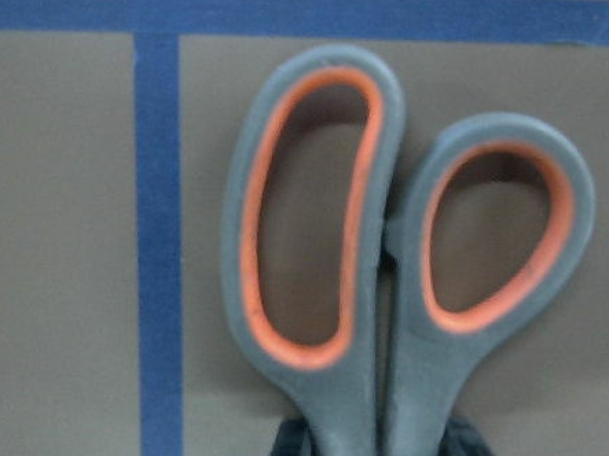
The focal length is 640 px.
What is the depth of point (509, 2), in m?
0.14
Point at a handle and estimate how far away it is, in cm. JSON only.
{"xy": [329, 377], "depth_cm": 13.3}
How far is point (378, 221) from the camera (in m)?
0.13
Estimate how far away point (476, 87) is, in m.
0.14
